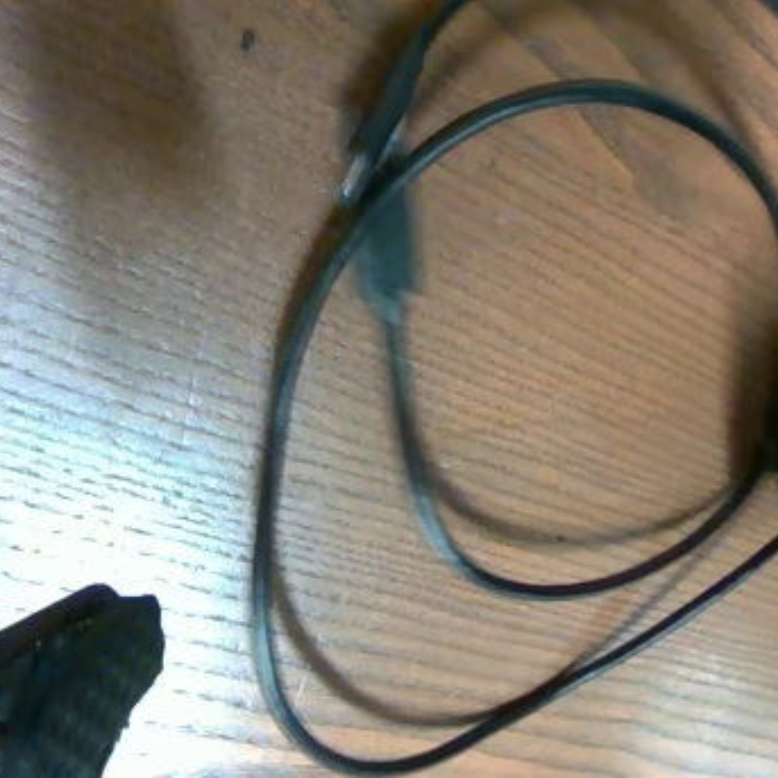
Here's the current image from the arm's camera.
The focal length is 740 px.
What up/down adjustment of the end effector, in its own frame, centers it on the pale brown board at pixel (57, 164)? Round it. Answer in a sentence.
For the arm to point straight at the pale brown board at pixel (57, 164), its up/down shift in the tool frame is 5 cm up.
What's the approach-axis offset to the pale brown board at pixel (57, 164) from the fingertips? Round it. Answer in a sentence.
The along-axis distance from the fingertips to the pale brown board at pixel (57, 164) works out to 7 cm.
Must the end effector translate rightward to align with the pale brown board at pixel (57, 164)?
no
